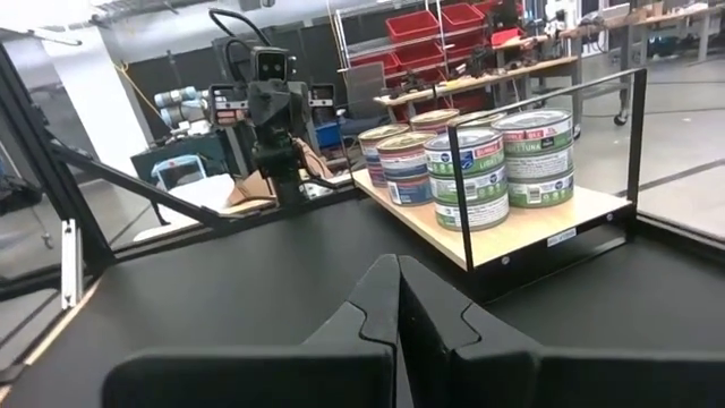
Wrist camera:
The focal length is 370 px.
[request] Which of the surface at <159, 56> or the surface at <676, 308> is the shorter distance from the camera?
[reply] The surface at <676, 308>
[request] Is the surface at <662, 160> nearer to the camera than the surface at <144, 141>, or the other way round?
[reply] The surface at <662, 160>
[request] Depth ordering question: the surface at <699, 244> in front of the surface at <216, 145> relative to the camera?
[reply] Yes
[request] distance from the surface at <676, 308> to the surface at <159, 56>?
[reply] 407 centimetres
